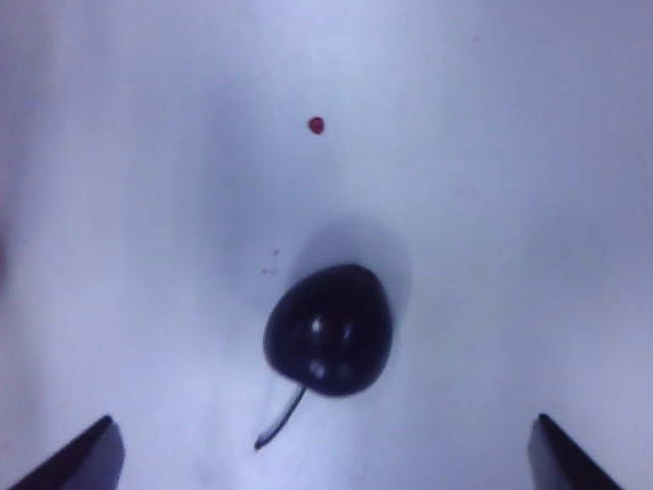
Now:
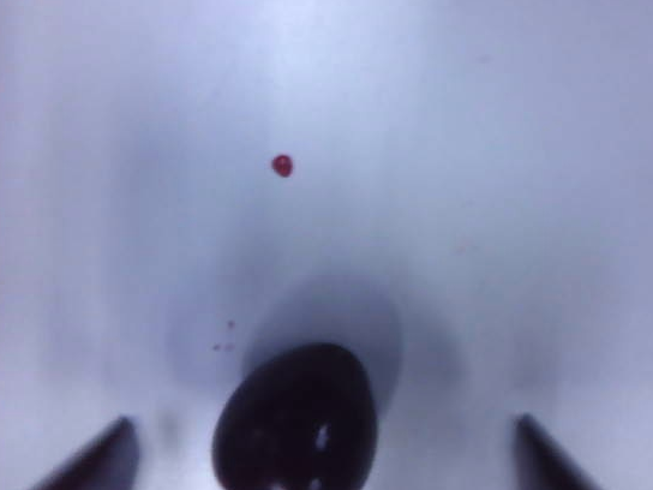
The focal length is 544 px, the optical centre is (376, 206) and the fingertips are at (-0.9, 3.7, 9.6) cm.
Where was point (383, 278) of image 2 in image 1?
[395, 227]
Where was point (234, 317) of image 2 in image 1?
[278, 247]
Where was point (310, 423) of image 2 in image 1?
[339, 320]
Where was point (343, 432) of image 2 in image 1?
[365, 330]
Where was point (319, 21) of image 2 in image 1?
[347, 12]
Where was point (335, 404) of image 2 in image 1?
[359, 308]
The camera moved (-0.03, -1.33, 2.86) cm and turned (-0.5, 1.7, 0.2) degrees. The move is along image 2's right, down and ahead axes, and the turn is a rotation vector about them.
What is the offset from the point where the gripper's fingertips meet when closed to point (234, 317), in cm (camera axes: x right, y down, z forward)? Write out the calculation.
Match in image 1: (278, 247)
Lens distortion: small
Without the rotation = (278, 247) rotated by (0.5, -1.7, -0.2) degrees = (261, 243)
Disparity in y = 243 - 317 = -74 px
Pixels from centre = 243 - 206 = 37 px
Depth = (focal length * move down - pixels from centre * move ahead) / disparity = (544 * (-1.33) - 37 * 2.86) / (-74) = (-723.52 - 105.82) / (-74) = -829.34 / (-74) = 11.2 cm
Right of the camera = (x - centre x) * depth / focal length = (234 - 376) * 11.2 / 544 = -2.9 cm
Down from the camera = (y - centre y) * depth / focal length = (317 - 206) * 11.2 / 544 = 2.3 cm
From the fingertips = (right, down, depth) - fingertips = (-2.9, 2.3, 11.2) - (-0.9, 3.7, 9.6) = (-2.0, -1.4, 1.6) cm
Between the fingers? no
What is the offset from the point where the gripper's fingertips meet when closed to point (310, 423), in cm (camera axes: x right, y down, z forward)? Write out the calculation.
Match in image 1: (339, 320)
Lens distortion: small
Without the rotation = (339, 320) rotated by (0.5, -1.7, -0.2) degrees = (323, 315)
Disparity in y = 315 - 423 = -108 px
Pixels from centre = 315 - 206 = 109 px
Depth = (focal length * move down - pixels from centre * move ahead) / disparity = (544 * (-1.33) - 109 * 2.86) / (-108) = (-723.52 - 311.74) / (-108) = -1035.26 / (-108) = 9.6 cm
Right of the camera = (x - centre x) * depth / focal length = (310 - 376) * 9.6 / 544 = -1.2 cm
Down from the camera = (y - centre y) * depth / focal length = (423 - 206) * 9.6 / 544 = 3.8 cm
From the fingertips = (right, down, depth) - fingertips = (-1.2, 3.8, 9.6) - (-0.9, 3.7, 9.6) = (-0.3, 0.1, 0.0) cm
Between the fingers? yes
